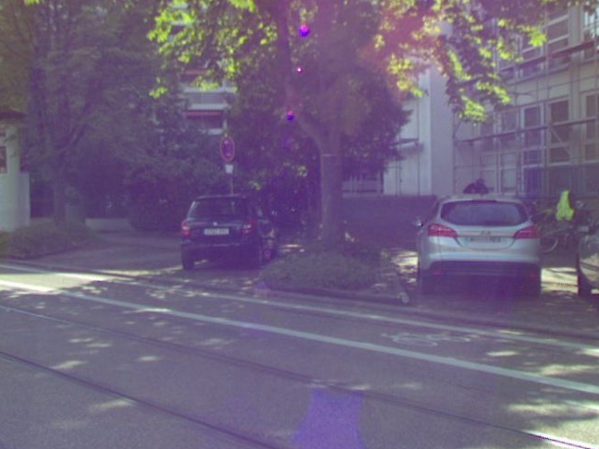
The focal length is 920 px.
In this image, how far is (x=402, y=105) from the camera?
23662 mm

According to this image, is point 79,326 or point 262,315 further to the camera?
point 262,315

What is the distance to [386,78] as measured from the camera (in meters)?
21.8

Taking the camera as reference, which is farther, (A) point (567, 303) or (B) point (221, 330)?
(A) point (567, 303)

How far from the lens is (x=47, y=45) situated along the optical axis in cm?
2748

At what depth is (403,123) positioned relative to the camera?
2495 centimetres

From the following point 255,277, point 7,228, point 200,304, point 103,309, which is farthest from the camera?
point 7,228

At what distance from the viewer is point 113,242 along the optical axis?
30238mm

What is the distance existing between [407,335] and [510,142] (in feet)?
84.4

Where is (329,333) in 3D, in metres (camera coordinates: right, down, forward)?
(0.31, 1.11, 9.83)

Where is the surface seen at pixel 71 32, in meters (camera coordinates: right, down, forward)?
(-7.21, -5.89, 28.72)

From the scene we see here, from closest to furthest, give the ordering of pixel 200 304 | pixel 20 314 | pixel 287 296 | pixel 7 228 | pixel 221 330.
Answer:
pixel 221 330 < pixel 20 314 < pixel 200 304 < pixel 287 296 < pixel 7 228

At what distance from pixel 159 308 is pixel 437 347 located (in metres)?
4.73

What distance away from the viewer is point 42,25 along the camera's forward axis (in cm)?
2706

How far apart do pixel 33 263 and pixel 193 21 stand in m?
6.84

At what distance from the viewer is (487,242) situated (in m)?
13.0

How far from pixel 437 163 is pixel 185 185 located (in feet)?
31.5

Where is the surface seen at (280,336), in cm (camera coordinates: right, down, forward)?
(-20, 111, 942)

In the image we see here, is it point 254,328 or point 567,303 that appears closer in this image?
point 254,328

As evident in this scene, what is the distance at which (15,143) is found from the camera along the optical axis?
98.3ft

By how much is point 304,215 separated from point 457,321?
15817 millimetres

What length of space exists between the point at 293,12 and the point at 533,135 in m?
11.4

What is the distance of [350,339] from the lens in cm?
934
